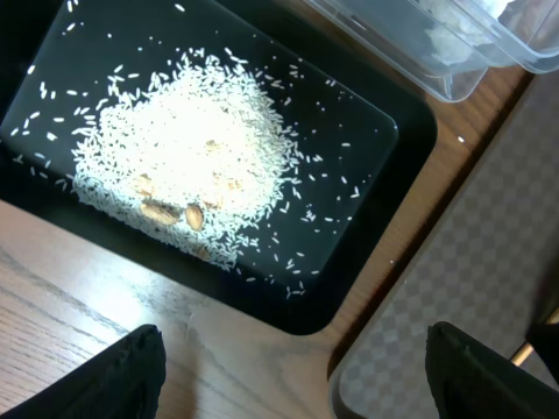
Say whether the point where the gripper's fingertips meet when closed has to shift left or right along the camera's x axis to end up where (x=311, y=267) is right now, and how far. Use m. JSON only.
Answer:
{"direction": "right", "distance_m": 0.024}

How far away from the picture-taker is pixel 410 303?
0.320 meters

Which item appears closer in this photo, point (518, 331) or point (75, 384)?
point (75, 384)

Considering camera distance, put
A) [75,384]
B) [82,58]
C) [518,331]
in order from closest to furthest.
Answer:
[75,384]
[82,58]
[518,331]

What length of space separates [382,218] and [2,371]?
304 millimetres

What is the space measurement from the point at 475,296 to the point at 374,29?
0.240 m

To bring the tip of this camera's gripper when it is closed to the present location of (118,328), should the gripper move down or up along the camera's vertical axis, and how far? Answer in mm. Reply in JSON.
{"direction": "down", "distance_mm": 58}

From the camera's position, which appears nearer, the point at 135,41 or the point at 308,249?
the point at 135,41

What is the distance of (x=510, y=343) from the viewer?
13.46 inches

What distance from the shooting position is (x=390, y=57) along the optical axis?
0.919 feet

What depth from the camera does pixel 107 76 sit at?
0.259 metres

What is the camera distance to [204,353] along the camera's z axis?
0.305 metres

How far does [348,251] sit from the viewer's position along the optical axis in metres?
0.292

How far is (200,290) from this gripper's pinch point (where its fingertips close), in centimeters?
18.1

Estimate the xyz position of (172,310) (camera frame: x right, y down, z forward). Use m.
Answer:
(-0.082, 0.078, 0.296)

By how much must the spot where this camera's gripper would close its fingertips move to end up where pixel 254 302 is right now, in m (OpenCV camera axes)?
(-0.021, 0.037, 0.196)

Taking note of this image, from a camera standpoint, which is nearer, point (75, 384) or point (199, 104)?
point (75, 384)

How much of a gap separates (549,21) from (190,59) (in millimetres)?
226

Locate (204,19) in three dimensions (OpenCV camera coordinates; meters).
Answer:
(-0.052, -0.131, 0.261)

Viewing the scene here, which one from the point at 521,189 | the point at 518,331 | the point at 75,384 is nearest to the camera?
the point at 75,384

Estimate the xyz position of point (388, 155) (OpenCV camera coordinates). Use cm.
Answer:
(8.6, -4.3, 29.5)

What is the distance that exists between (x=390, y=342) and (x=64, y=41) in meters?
0.337

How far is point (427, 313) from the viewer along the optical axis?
1.064 feet

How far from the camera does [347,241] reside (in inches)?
11.75

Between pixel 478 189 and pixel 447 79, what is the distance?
94 mm

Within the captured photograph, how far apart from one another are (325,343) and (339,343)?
12 millimetres

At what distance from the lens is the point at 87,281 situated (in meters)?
0.284
